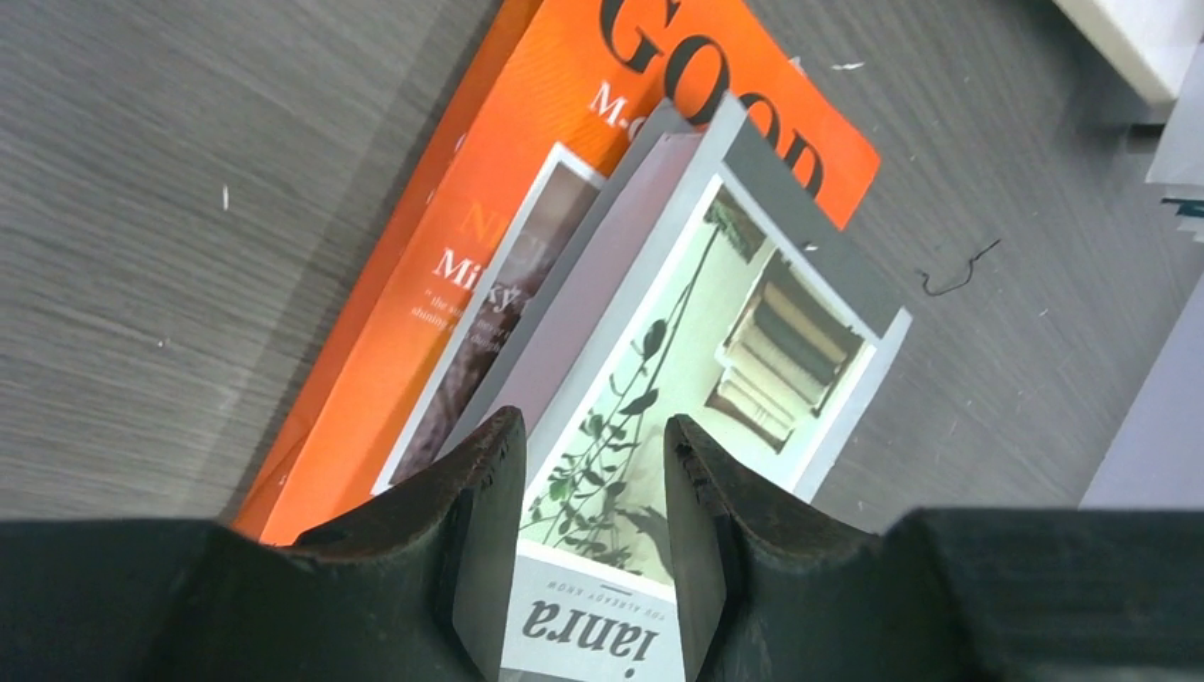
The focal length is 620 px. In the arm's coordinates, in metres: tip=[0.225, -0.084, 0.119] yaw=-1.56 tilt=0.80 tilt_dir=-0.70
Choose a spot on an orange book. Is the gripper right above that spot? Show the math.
Orange book: pixel (578, 63)
Where the gripper would land: (467, 342)
Gap right in the picture ≈ 0.042 m
Gap up in the picture ≈ 0.092 m
Picture right, in the arm's axes = (cos(yaw), sin(yaw)) = (cos(-1.56), sin(-1.56)) = (0.011, -1.000)
Picture up, in the arm's axes = (-sin(yaw), cos(yaw)) = (1.000, 0.011)
Move = gap right × picture right + gap up × picture up = 0.042 × (0.011, -1.000) + 0.092 × (1.000, 0.011) = (0.092, -0.041) m
Goal = tip + move = (0.225, -0.084) + (0.092, -0.041) = (0.317, -0.125) m
Length of the move = √(0.092² + (-0.041)²) = 0.101 m
Lined up (within 0.02 m)? 0.101 ≥ 0.02, so no
